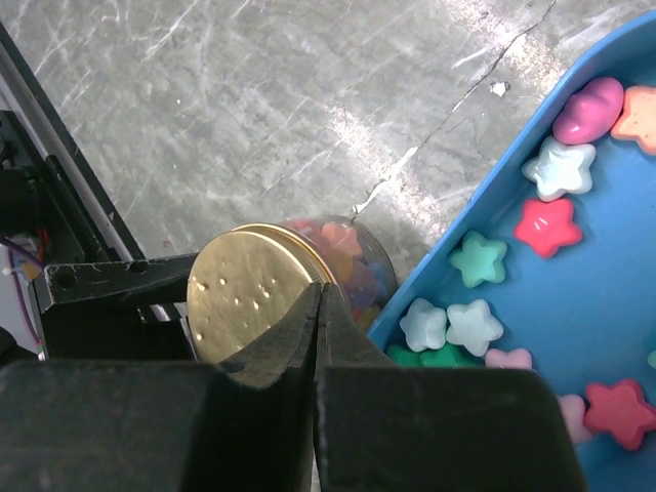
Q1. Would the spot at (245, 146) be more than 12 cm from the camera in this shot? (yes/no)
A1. Yes

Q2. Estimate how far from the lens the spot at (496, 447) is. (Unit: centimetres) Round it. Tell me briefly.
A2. The spot at (496, 447) sits 3 cm from the camera.

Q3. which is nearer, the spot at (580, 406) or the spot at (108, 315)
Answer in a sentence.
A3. Between the spot at (580, 406) and the spot at (108, 315), the one more in the foreground is the spot at (580, 406).

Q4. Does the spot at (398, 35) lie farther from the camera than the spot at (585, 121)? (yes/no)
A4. Yes

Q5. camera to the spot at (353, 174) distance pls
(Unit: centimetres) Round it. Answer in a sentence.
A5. By my estimate, the spot at (353, 174) is 21 cm from the camera.

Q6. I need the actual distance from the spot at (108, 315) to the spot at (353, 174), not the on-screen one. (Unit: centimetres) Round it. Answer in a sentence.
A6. The estimated distance from the spot at (353, 174) to the spot at (108, 315) is 15 cm.

